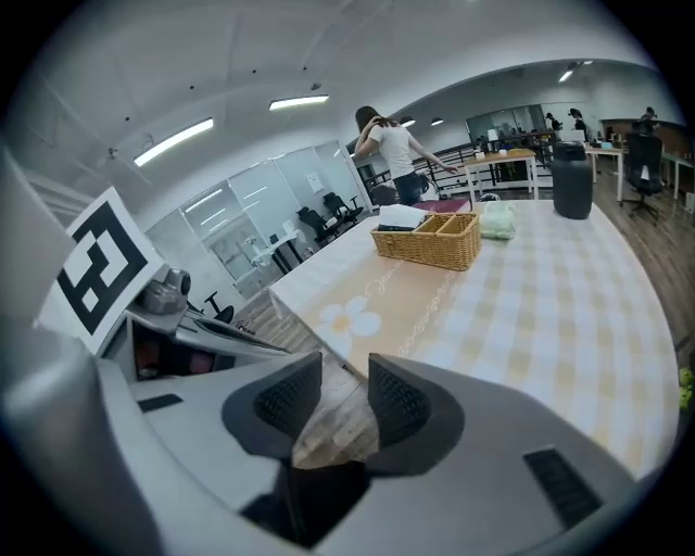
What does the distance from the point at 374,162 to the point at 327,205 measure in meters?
2.570

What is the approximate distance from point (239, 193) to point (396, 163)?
3092mm

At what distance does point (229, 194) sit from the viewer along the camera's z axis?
272.2 cm

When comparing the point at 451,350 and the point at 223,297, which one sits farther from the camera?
the point at 223,297

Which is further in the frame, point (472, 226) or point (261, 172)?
point (261, 172)

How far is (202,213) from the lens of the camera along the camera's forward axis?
247.7 centimetres

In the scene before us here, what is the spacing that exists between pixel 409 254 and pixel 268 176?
12.413 feet

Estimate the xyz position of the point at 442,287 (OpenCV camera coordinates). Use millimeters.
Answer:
(206, 28, 318)

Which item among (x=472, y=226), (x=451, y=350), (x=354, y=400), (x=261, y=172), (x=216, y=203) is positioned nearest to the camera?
(x=451, y=350)

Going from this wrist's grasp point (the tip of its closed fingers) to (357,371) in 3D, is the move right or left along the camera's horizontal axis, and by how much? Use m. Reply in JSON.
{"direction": "right", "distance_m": 0.029}

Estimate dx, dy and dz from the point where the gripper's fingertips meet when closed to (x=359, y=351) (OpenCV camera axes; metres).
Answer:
(0.034, 0.088, 0.176)

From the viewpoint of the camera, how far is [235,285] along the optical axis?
117.88 inches

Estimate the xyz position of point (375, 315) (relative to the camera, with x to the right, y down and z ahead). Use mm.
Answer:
(64, 89, 342)

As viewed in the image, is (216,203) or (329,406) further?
(216,203)

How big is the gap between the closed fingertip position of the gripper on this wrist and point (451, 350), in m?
0.205

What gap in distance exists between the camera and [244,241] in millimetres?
3047

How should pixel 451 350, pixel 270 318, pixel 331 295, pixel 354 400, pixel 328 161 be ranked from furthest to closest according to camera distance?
pixel 328 161 > pixel 270 318 > pixel 354 400 > pixel 331 295 > pixel 451 350

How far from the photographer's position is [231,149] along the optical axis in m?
2.455

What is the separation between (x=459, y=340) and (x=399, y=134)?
57.74 inches

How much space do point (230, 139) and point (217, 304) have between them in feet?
11.163

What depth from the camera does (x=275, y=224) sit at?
327.9 centimetres

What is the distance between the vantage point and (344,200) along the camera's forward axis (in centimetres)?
426.7

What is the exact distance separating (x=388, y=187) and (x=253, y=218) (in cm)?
264.6

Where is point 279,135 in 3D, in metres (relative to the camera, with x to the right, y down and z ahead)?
(-1.500, -3.189, 2.949)

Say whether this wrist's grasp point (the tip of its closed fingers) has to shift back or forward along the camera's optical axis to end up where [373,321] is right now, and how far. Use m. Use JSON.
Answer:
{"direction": "forward", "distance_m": 0.223}

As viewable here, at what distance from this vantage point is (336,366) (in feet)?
3.670

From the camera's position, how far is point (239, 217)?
2.908m
